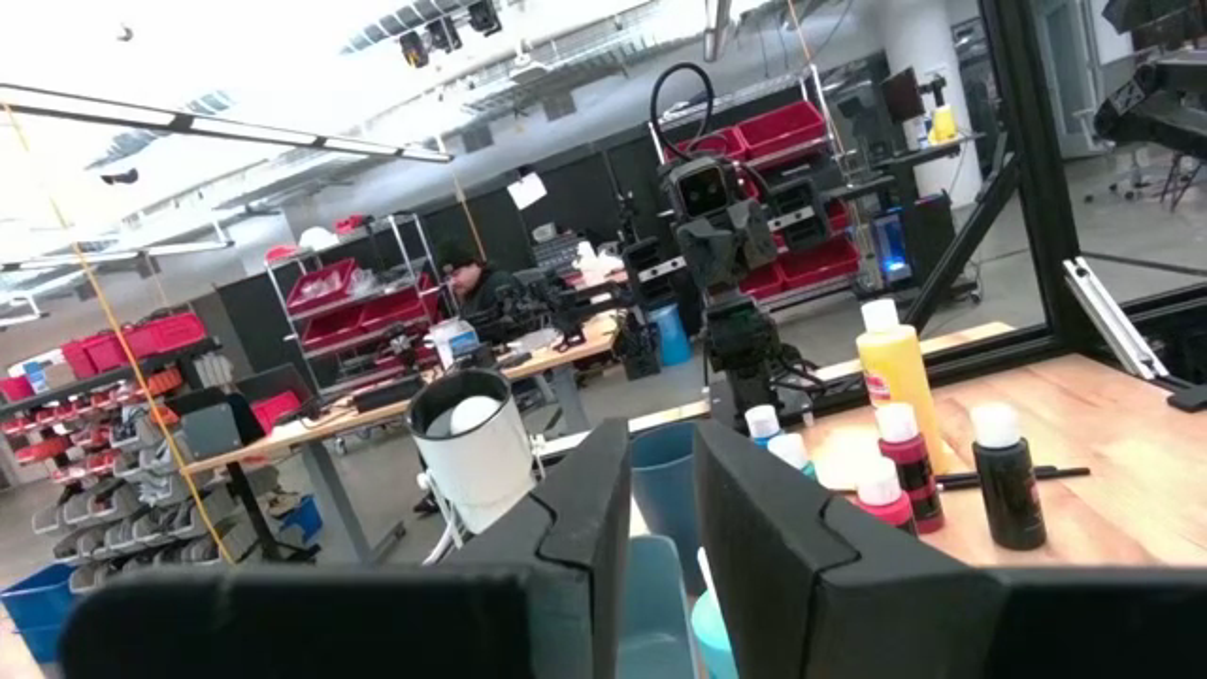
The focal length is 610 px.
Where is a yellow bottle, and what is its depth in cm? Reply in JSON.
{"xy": [891, 349], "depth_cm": 50.8}
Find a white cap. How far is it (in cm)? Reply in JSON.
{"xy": [894, 414], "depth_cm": 45.8}
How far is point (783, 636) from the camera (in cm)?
6.7
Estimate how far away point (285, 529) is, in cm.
296.8
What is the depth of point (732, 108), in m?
4.463
